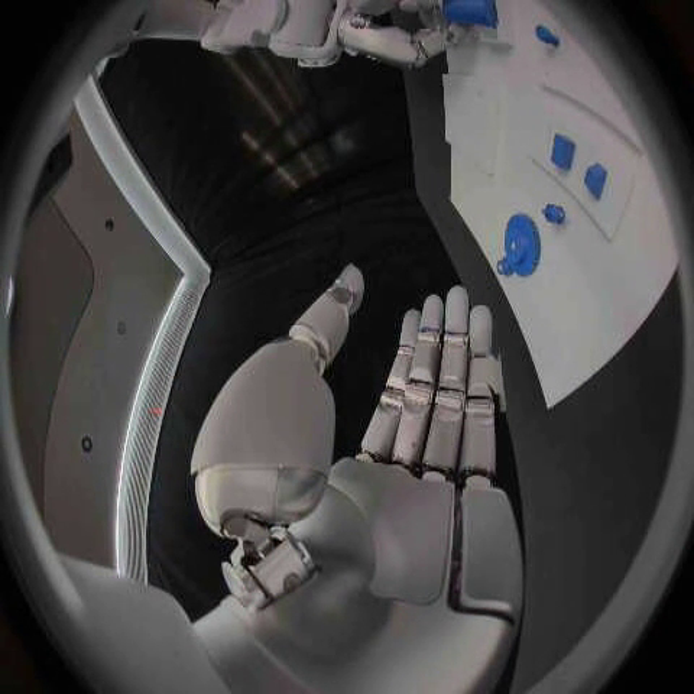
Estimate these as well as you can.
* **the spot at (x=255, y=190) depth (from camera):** 40.6 inches.
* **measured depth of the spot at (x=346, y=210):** 41.5 inches.
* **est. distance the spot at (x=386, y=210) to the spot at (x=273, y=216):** 30.9 inches.
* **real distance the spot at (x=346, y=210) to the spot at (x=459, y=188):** 36.1 inches.
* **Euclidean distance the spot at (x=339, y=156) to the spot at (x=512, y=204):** 40.5 inches.
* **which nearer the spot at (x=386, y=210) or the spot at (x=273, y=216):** The spot at (x=386, y=210).
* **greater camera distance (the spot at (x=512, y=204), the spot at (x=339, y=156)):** The spot at (x=339, y=156).
